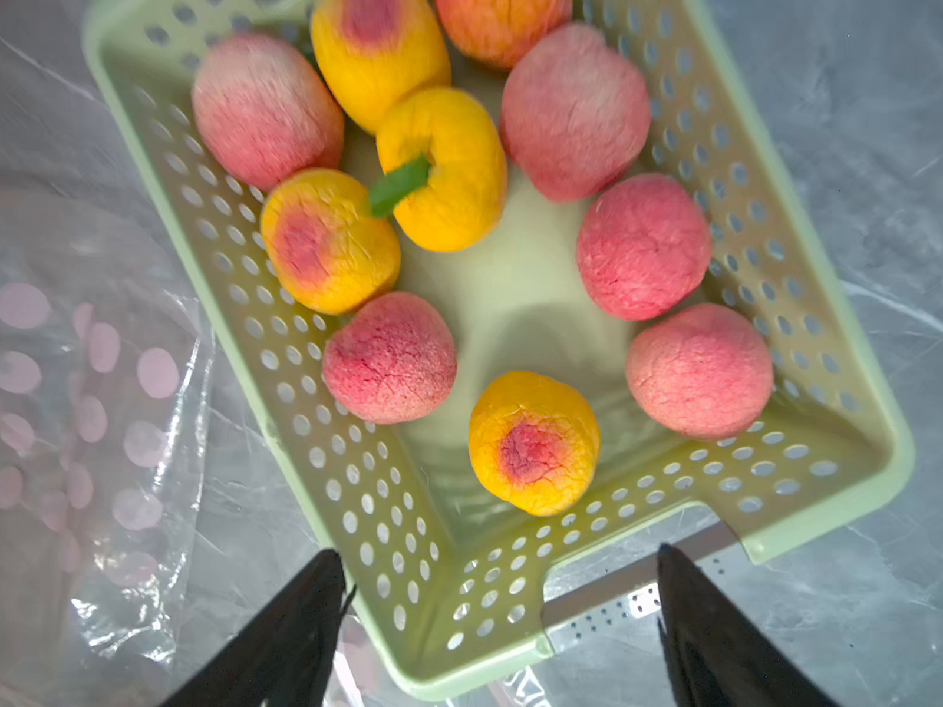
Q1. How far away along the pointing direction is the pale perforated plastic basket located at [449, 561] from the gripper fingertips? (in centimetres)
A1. 8.7 cm

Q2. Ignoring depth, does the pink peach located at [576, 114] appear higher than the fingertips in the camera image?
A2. Yes

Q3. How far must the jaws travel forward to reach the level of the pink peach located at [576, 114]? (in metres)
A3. 0.124 m

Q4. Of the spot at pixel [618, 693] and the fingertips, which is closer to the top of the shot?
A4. The fingertips

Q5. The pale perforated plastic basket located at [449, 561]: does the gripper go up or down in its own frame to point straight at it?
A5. Down

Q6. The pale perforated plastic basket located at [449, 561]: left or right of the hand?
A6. Left

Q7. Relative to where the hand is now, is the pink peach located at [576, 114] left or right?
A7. Right

